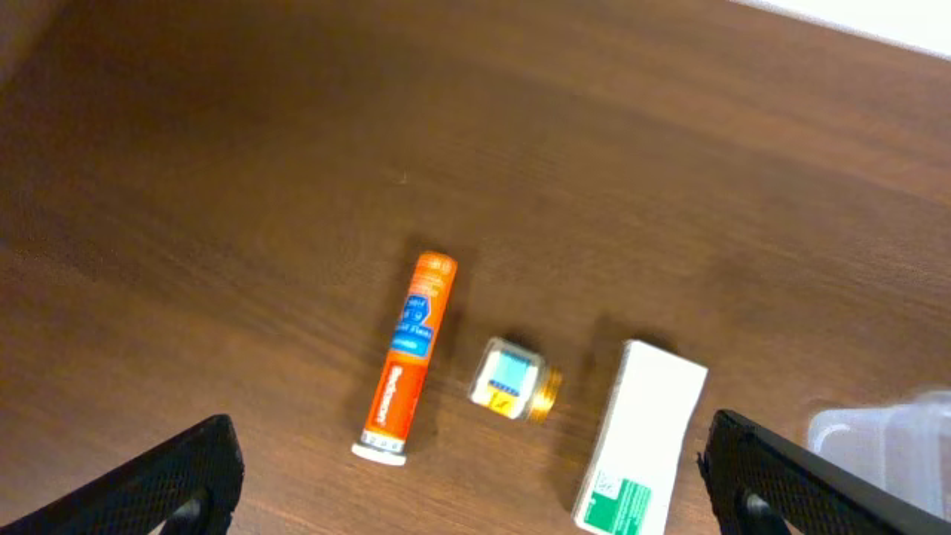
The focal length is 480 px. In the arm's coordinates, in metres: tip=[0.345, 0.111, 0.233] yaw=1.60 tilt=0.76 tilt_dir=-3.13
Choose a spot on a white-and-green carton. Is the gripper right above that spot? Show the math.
White-and-green carton: pixel (642, 439)
Going straight down, the gripper lands at: (469, 425)
Error right in the picture: about 0.108 m
Error up in the picture: about -0.007 m
Picture right, in the arm's axes = (cos(yaw), sin(yaw)) = (cos(1.60), sin(1.60)) = (-0.029, 1.000)
Picture up, in the arm's axes = (-sin(yaw), cos(yaw)) = (-1.000, -0.029)
Move = error right * picture right + error up * picture up = 0.108 * (-0.029, 1.000) + (-0.007) * (-1.000, -0.029) = (0.004, 0.108) m
New position = tip + move = (0.345, 0.111) + (0.004, 0.108) = (0.349, 0.219) m
Distance to move = sqrt(0.004^2 + 0.108^2) = 0.108 m
Lined up (within 0.02 m)? 0.108 >= 0.02, so no
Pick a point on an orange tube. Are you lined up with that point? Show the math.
Orange tube: pixel (409, 354)
Going straight down, the gripper lands at: (469, 425)
Error right in the picture: about -0.040 m
Error up in the picture: about 0.044 m
Picture right, in the arm's axes = (cos(yaw), sin(yaw)) = (cos(1.60), sin(1.60)) = (-0.029, 1.000)
Picture up, in the arm's axes = (-sin(yaw), cos(yaw)) = (-1.000, -0.029)
Move = error right * picture right + error up * picture up = -0.040 * (-0.029, 1.000) + 0.044 * (-1.000, -0.029) = (-0.043, -0.041) m
New position = tip + move = (0.345, 0.111) + (-0.043, -0.041) = (0.302, 0.070) m
Distance to move = sqrt((-0.043)^2 + (-0.041)^2) = 0.059 m
Lined up (within 0.02 m)? 0.059 >= 0.02, so no
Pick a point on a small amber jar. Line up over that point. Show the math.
Small amber jar: pixel (513, 379)
Going straight down, the gripper lands at: (469, 425)
Error right in the picture: about 0.027 m
Error up in the picture: about 0.027 m
Picture right, in the arm's axes = (cos(yaw), sin(yaw)) = (cos(1.60), sin(1.60)) = (-0.029, 1.000)
Picture up, in the arm's axes = (-sin(yaw), cos(yaw)) = (-1.000, -0.029)
Move = error right * picture right + error up * picture up = 0.027 * (-0.029, 1.000) + 0.027 * (-1.000, -0.029) = (-0.028, 0.026) m
New position = tip + move = (0.345, 0.111) + (-0.028, 0.026) = (0.317, 0.137) m
Distance to move = sqrt((-0.028)^2 + 0.026^2) = 0.038 m
Already lined up (within 0.02 m)? 0.038 >= 0.02, so no
